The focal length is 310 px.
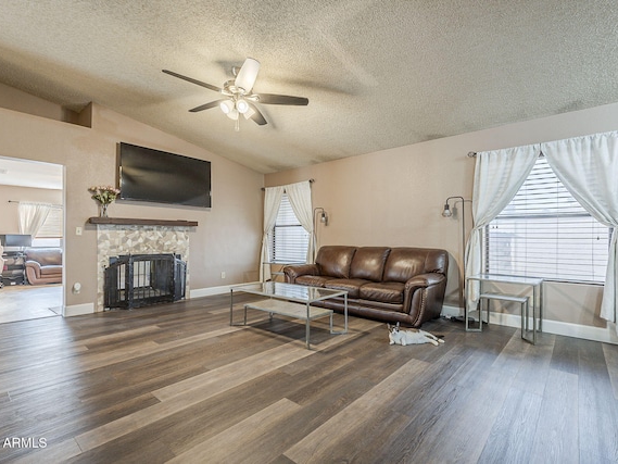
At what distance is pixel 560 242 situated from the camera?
3.54 meters

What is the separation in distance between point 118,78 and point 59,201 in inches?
278

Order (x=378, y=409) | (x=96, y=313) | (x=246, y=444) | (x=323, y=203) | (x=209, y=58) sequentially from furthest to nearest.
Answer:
(x=323, y=203) → (x=96, y=313) → (x=209, y=58) → (x=378, y=409) → (x=246, y=444)

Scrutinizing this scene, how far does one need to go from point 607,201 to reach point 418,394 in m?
2.95

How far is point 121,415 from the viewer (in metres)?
1.91

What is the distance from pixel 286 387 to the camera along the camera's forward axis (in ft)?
7.40

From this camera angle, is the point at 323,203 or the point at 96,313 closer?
the point at 96,313

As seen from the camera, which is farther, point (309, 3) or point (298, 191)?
point (298, 191)

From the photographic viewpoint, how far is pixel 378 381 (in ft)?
7.64

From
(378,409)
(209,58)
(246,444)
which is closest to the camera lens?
(246,444)

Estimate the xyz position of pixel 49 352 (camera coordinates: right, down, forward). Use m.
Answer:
(-2.47, 1.15, 2.98)

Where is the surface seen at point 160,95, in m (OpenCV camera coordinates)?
(-2.02, -1.86, 4.22)

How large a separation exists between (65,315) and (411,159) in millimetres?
5484

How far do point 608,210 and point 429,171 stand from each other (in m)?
2.03

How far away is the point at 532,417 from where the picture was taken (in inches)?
73.2

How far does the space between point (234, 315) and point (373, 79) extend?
3452 millimetres

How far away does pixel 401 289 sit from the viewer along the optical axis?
3.82m

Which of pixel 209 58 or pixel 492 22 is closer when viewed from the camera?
pixel 492 22

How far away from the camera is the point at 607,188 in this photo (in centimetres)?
313

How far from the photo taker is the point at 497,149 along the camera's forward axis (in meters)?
3.89

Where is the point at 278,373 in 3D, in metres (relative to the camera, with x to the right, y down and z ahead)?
(-0.24, 1.14, 2.49)

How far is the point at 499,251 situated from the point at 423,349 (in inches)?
74.4

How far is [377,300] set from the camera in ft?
13.0
